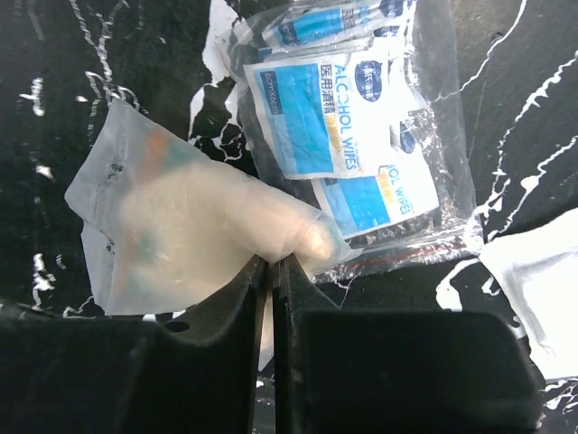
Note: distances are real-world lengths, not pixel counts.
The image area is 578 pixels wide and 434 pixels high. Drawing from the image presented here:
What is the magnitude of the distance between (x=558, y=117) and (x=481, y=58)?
1.63 inches

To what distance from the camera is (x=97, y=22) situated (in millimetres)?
132

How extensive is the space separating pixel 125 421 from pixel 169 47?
0.138 m

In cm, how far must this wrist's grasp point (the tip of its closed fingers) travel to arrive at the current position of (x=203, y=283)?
3.0

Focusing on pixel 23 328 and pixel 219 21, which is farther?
pixel 219 21

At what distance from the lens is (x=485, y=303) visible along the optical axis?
0.616ft

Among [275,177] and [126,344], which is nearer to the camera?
[126,344]

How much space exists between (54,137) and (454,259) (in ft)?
0.641

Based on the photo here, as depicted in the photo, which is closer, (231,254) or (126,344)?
(126,344)

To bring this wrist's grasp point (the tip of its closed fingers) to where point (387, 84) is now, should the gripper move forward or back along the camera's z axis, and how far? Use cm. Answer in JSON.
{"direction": "back", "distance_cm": 3.0}

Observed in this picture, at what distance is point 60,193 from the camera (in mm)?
170

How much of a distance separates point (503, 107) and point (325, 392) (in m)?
0.144

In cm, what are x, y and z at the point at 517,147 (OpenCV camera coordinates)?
(9.4, -3.0, 14.6)

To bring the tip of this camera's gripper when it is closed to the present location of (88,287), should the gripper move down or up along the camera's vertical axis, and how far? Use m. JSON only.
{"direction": "down", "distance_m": 0.022}

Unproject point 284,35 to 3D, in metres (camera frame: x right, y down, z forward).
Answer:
(-0.002, -0.062, 0.119)

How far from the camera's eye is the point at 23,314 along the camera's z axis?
0.693ft

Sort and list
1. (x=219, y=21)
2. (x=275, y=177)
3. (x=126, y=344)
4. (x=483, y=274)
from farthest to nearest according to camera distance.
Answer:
(x=483, y=274), (x=275, y=177), (x=219, y=21), (x=126, y=344)

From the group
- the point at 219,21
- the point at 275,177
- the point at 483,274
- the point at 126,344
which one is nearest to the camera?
the point at 126,344

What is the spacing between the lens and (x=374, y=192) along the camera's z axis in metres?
0.153

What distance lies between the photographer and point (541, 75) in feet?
0.433

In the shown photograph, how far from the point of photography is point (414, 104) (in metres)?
0.127

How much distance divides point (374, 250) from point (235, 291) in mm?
95

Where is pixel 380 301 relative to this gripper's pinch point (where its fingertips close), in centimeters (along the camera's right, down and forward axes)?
(5.7, 2.7, 4.2)

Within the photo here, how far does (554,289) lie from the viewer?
0.561 ft

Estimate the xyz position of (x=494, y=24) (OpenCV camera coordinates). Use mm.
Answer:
(73, -69, 125)

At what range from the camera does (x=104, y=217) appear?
14.2cm

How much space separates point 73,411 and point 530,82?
166 millimetres
